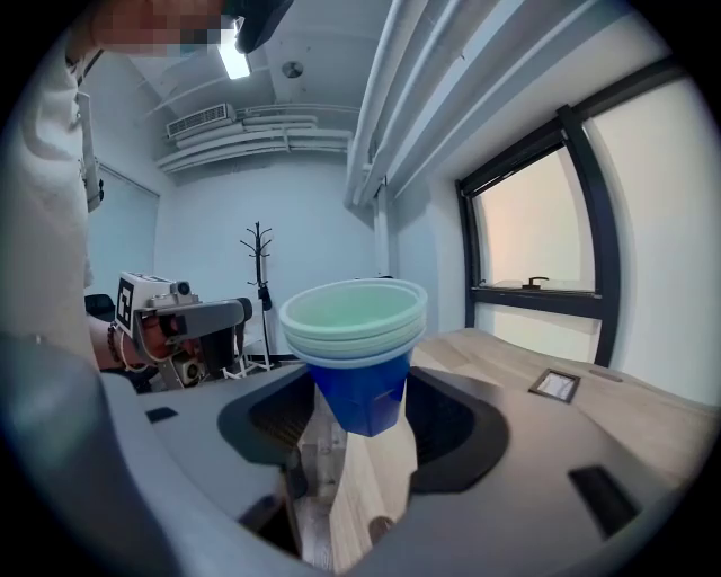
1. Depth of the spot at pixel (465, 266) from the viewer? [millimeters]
1166 mm
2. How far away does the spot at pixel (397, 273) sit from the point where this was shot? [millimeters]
1903 mm
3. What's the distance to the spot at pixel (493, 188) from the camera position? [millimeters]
902 mm
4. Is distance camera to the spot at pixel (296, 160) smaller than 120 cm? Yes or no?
no
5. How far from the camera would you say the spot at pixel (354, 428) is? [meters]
0.086 m
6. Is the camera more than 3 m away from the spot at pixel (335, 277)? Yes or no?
no
